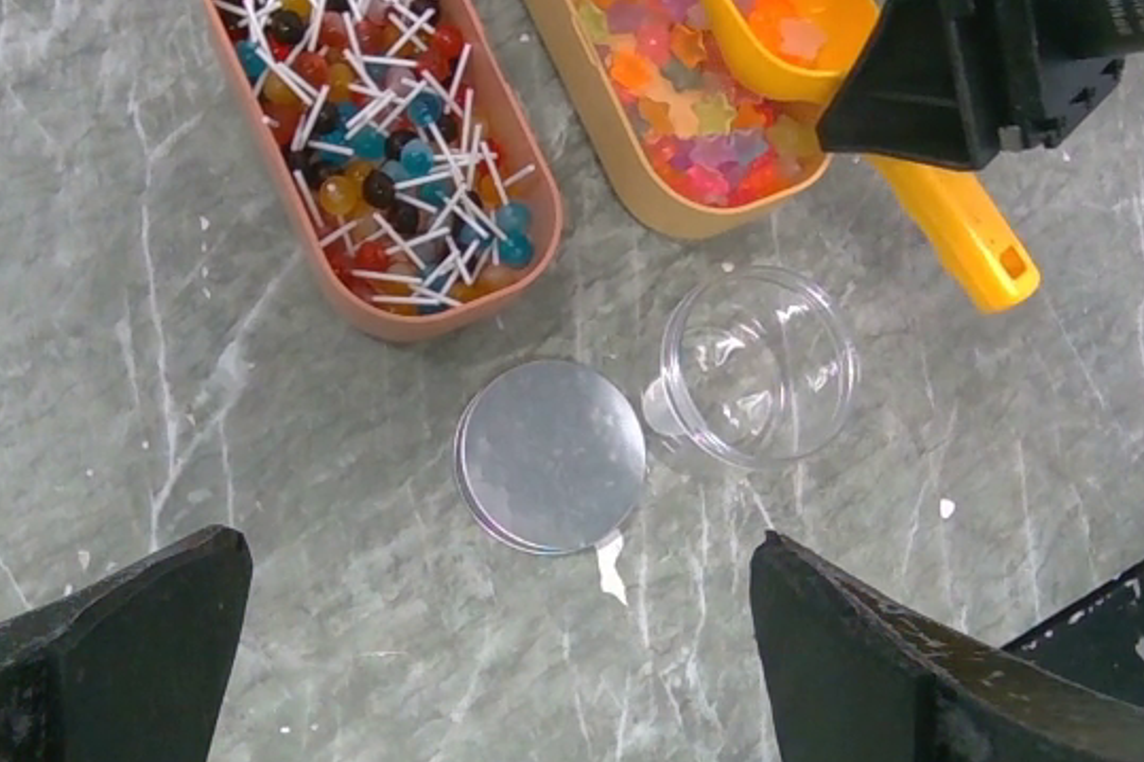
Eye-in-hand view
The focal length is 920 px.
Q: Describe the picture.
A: Black gripper parts are seen over a grey marbled surface with a pink container of tiny lollipop-like pieces, a tan container of colourful star-shaped pieces with a yellow scoop, a clear round container and a silver disc-shaped lid.
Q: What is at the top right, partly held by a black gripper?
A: a yellow scoop
Q: What distance is the object seen at 550,455 from the camera at in cm? Reply in plain English.
A: 39.9 centimetres, roughly.
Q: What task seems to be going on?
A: scooping candy-like pieces, likely into a container
Q: Looking at the object seen at 550,455, how wide is it in cm? Reply in plain English.
A: Close to 8.3 centimetres.
